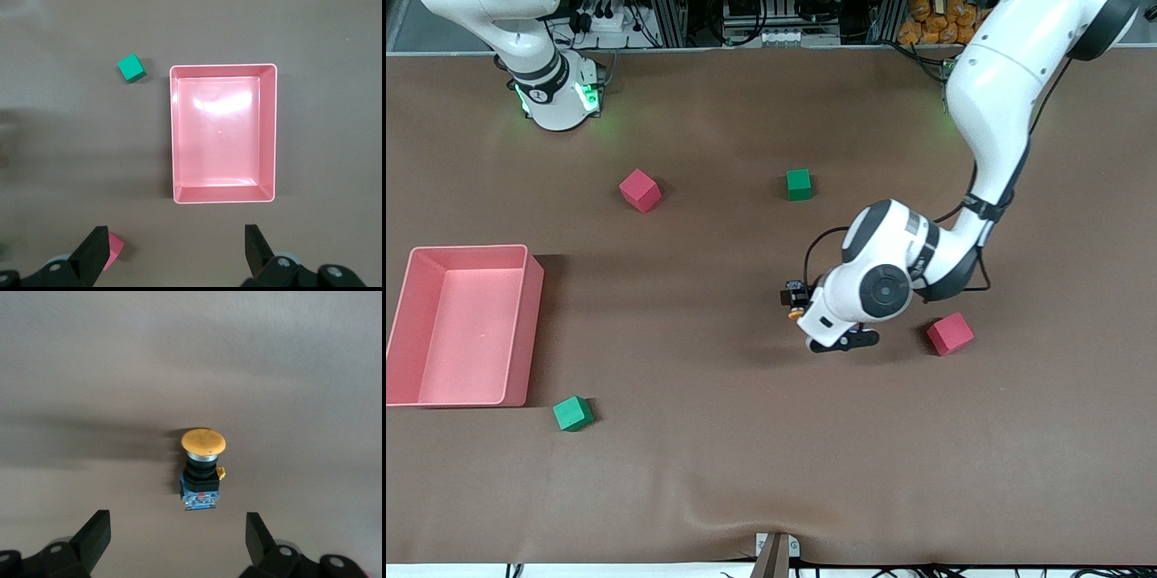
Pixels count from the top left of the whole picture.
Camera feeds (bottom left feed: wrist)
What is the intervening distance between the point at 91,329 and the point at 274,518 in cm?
28.8

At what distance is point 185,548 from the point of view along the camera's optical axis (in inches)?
11.85

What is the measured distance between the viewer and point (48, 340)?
0.167 metres

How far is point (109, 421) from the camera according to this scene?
0.203 meters

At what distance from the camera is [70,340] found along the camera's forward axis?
0.169 meters

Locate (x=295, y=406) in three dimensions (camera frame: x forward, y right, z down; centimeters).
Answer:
(22.4, 9.9, -3.0)

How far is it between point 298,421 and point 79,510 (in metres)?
0.247

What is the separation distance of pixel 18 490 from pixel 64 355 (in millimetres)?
143

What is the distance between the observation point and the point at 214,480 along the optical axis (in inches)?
8.43

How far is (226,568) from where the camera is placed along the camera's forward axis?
1.100 feet

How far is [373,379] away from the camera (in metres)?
0.223

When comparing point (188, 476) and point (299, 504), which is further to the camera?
point (299, 504)

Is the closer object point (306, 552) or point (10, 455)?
point (10, 455)

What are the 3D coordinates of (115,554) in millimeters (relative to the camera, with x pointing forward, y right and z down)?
(286, -97, 147)

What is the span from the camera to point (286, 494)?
0.280 meters

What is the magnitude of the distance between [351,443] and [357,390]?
0.064 m

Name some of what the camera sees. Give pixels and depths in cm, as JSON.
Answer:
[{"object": "button", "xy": [201, 470], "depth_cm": 20.8}]

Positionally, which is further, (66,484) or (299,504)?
(299,504)
